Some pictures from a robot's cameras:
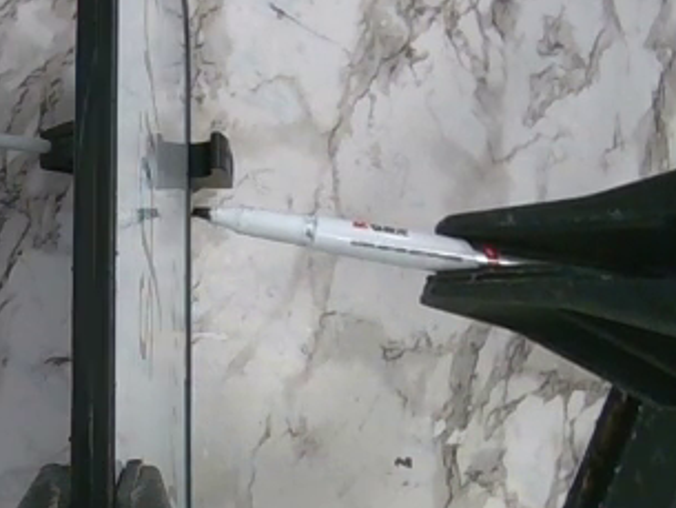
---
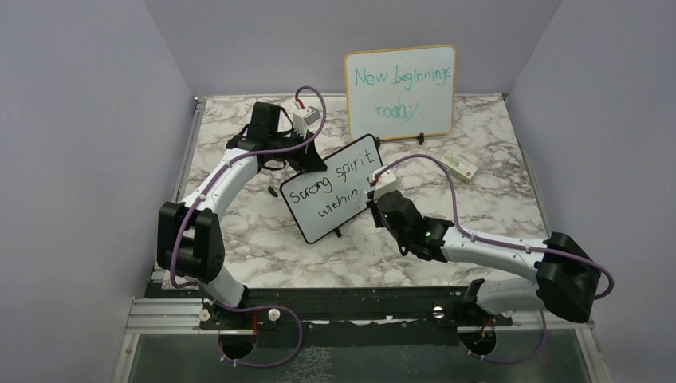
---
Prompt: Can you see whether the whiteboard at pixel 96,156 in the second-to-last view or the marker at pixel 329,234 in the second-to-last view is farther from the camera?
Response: marker

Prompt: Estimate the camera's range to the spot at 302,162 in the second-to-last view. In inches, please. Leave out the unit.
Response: 16.0

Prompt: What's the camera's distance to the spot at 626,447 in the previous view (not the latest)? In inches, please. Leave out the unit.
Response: 19.7

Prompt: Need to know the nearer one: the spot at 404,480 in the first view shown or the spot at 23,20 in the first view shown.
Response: spot at 23,20 in the first view shown

